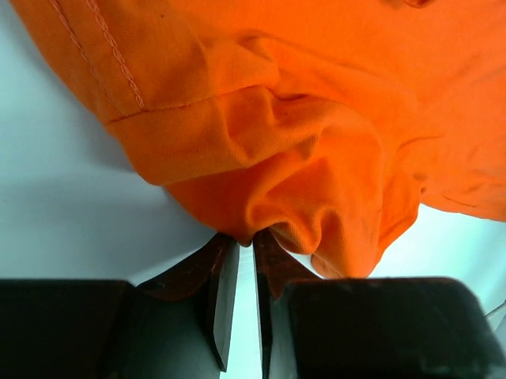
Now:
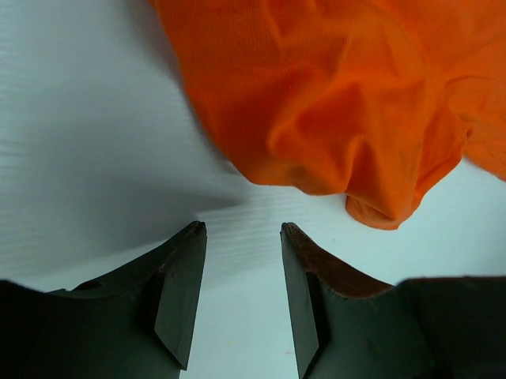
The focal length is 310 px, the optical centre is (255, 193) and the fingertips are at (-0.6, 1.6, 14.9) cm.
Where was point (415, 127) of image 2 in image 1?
[374, 196]
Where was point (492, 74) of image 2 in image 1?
[440, 133]
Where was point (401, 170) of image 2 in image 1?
[363, 233]
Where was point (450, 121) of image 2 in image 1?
[405, 183]
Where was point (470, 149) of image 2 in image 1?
[426, 198]
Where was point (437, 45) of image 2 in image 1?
[387, 121]
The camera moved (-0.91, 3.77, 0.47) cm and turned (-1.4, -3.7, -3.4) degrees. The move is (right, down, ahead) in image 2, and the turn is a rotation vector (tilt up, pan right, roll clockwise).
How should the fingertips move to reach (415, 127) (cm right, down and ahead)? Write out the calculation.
In image 1: (374, 196)
Lens distortion: small
With the camera's turn undone = (374, 196) rotated by (1.4, 3.7, 3.4) degrees = (397, 196)
Shift in y = 196 - 127 = 69 px
Pixels from centre = 196 - 193 = 3 px
Depth = (focal length * move down - pixels from centre * move ahead) / shift = (310 * 3.77 - 3 * 0.47) / 69 = (1168.7 - 1.41) / 69 = 1167.29 / 69 = 16.9 cm
Right of the camera = (x - centre x) * depth / focal length = (415 - 255) * 16.9 / 310 = 8.7 cm
Down from the camera = (y - centre y) * depth / focal length = (127 - 193) * 16.9 / 310 = -3.6 cm
Offset = (right, down, depth) - fingertips = (8.7, -3.6, 16.9) - (-0.6, 1.6, 14.9) = (9.3, -5.2, 2.0) cm
Is that point where the fingertips would close? no
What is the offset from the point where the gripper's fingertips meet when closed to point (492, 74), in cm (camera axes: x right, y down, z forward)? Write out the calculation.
In image 1: (440, 133)
Lens distortion: small
With the camera's turn undone = (440, 133) rotated by (1.4, 3.7, 3.4) degrees = (473, 135)
Shift in y = 135 - 74 = 61 px
Pixels from centre = 135 - 193 = -58 px
Depth = (focal length * move down - pixels from centre * move ahead) / shift = (310 * 3.77 - (-58) * 0.47) / 61 = (1168.7 - (-27.26)) / 61 = 1195.96 / 61 = 19.6 cm
Right of the camera ≈ 15.2 cm
Down from the camera ≈ -7.7 cm
Offset = (right, down, depth) - fingertips = (15.2, -7.7, 19.6) - (-0.6, 1.6, 14.9) = (15.8, -9.3, 4.7) cm
Is that point where the fingertips would close? no
